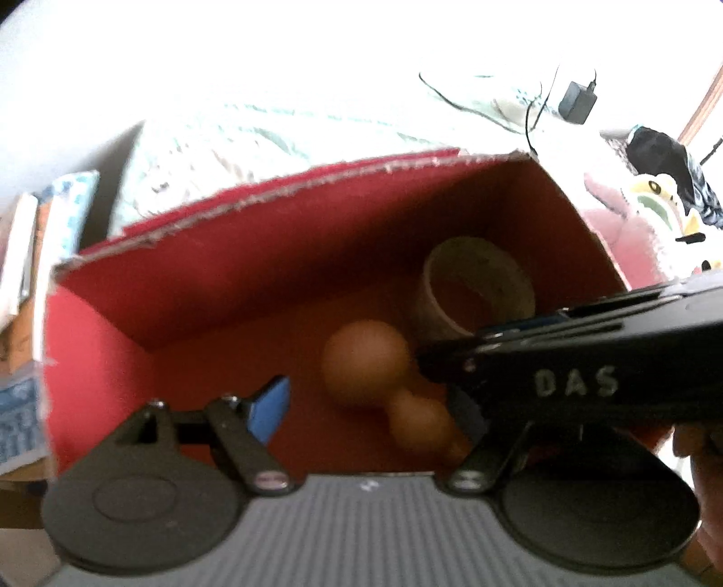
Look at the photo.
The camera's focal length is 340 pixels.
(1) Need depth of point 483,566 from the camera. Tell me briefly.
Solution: Its depth is about 3.7 cm.
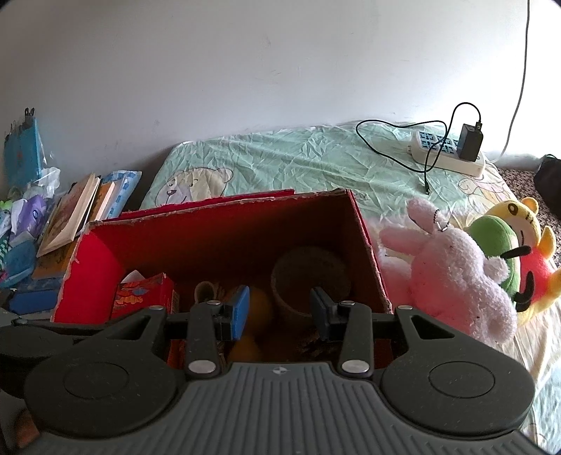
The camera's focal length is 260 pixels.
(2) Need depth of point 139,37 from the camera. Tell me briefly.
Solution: Its depth is about 38.7 cm.
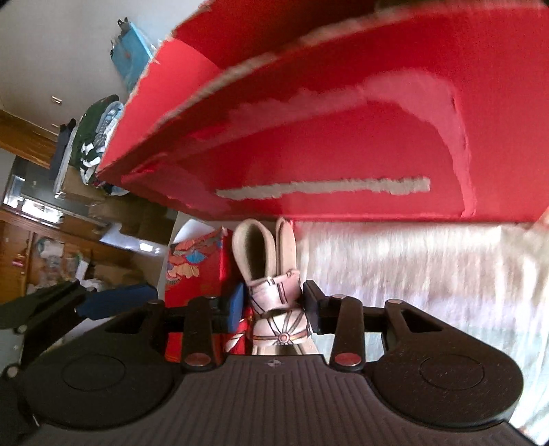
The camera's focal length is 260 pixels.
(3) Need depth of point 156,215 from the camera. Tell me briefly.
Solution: Its depth is about 117.7 cm.
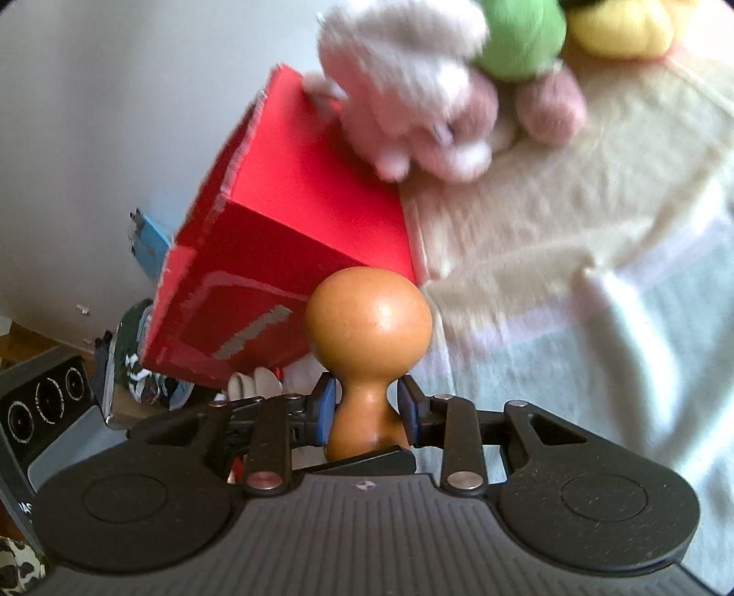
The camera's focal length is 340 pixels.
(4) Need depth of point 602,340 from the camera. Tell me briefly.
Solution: Its depth is about 11.7 cm.
